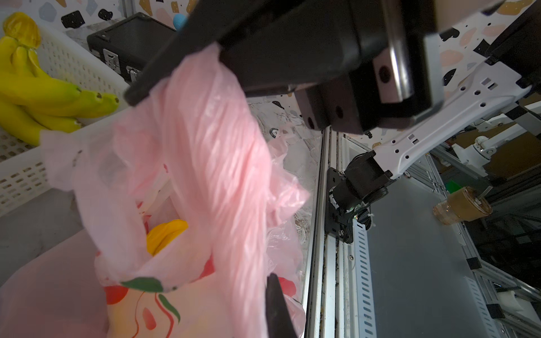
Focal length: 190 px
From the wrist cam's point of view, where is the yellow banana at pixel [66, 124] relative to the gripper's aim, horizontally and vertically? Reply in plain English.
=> Move 11.6 inches to the left and 1.0 inches up to align with the yellow banana at pixel [66, 124].
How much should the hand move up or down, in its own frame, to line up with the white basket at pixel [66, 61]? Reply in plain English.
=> 4.1 inches up.
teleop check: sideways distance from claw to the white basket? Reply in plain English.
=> Around 12.6 inches to the left.
